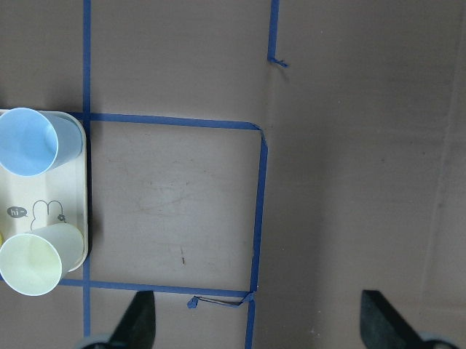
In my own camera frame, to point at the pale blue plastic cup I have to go up.
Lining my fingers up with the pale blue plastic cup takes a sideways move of 27.4 cm left.
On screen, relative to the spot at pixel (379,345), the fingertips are higher.
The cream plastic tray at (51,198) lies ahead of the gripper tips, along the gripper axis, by 31.1 cm.
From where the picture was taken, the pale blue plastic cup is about 44.8 cm away.
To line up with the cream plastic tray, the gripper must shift left.
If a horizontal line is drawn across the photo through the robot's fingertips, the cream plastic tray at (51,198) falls above it.
